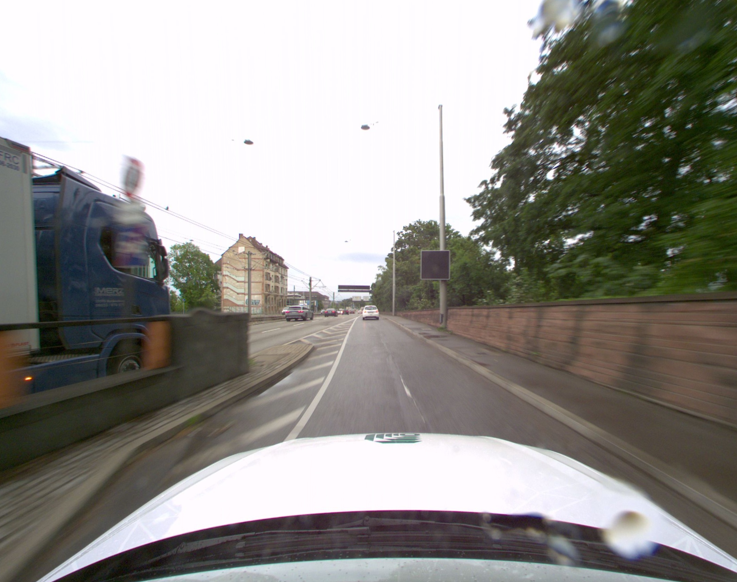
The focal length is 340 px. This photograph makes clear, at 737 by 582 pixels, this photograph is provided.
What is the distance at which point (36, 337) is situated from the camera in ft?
16.9

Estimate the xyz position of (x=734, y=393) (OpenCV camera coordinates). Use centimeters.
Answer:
(395, 108, 335)

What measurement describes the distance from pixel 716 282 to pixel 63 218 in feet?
36.1

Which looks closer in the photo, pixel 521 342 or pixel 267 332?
pixel 521 342

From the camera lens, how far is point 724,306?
11.8ft

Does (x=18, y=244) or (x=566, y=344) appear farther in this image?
(x=566, y=344)

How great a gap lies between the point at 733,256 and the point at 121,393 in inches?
326

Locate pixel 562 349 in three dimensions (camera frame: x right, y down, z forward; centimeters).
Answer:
(400, 119, 665)

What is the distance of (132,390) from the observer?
175 inches

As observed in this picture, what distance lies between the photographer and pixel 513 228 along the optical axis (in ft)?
57.7

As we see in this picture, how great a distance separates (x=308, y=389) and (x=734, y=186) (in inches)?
294

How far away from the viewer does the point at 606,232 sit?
11.1 metres

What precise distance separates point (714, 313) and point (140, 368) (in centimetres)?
932

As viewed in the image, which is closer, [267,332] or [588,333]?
[588,333]

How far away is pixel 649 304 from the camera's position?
4620 millimetres

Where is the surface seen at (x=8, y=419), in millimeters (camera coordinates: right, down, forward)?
(-3101, 1106, 3075)

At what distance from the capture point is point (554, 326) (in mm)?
7061

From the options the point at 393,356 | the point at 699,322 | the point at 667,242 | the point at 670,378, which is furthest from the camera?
the point at 393,356

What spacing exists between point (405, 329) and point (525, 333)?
11.0 metres

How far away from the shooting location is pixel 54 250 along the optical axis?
5453 mm

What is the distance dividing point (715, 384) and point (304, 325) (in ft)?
76.9

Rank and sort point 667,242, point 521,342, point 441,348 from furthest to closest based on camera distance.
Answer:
point 441,348
point 521,342
point 667,242

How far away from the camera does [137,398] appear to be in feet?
14.8
